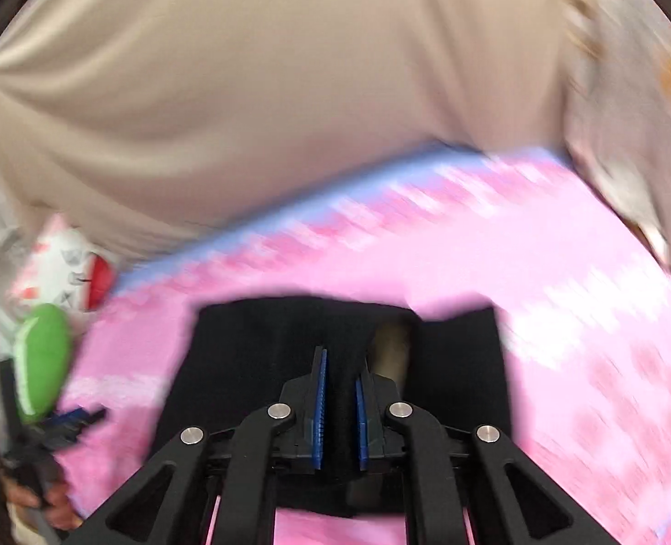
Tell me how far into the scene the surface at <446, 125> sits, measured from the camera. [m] roughly 0.398 m
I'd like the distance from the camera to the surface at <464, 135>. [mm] roughly 408 mm
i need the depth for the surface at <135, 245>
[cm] roughly 64.1 cm
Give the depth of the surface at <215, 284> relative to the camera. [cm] roughly 47.5 cm
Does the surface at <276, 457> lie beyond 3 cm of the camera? yes
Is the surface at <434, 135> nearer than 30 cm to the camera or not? no
